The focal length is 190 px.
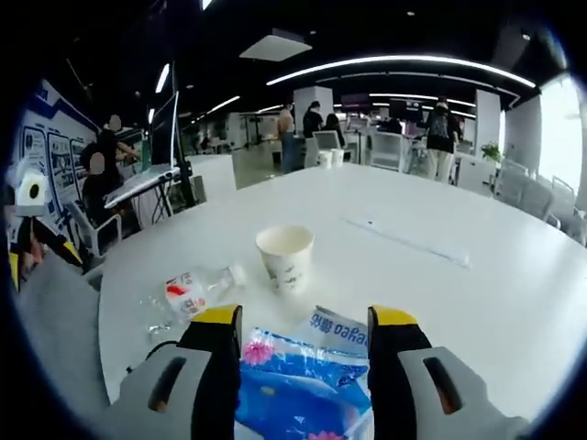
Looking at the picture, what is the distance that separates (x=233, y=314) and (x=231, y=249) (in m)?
0.297

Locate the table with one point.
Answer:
[514, 302]

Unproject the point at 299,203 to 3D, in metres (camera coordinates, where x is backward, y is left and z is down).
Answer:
(-0.554, 0.010, -0.057)

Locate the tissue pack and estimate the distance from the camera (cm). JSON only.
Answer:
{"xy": [303, 385], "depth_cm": 11.4}

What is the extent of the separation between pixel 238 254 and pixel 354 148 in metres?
3.414

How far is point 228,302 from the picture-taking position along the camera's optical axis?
248 mm

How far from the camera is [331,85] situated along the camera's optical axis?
4.693m

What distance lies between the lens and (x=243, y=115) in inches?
186.26

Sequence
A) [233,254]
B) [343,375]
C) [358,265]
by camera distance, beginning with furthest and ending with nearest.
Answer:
[233,254] > [358,265] > [343,375]

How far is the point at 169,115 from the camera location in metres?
0.424

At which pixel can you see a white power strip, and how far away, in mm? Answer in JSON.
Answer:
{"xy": [408, 243], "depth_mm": 347}

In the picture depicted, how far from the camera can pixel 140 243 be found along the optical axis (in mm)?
399

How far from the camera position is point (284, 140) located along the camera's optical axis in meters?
3.578

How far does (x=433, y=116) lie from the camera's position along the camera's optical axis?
179.1cm

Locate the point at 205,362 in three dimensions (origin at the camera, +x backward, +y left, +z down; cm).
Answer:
(-4.9, 3.4, 4.9)

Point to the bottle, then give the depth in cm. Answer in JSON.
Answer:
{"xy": [188, 293], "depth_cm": 19.8}

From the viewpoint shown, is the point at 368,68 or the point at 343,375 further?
the point at 368,68

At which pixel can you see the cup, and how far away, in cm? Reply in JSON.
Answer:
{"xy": [284, 257], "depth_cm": 21.5}

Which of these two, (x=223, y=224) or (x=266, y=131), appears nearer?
(x=223, y=224)

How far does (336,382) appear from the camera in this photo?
0.126 meters

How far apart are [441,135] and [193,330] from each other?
271.2 centimetres

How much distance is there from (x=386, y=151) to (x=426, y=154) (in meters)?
0.576
